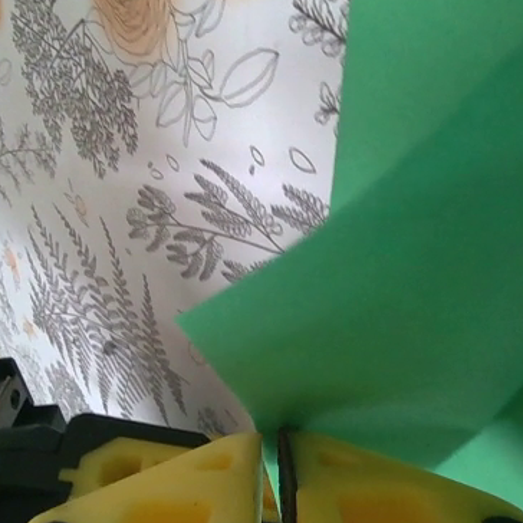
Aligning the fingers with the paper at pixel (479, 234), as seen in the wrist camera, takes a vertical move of 44mm up.
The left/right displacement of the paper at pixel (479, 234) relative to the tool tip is 24mm to the right.
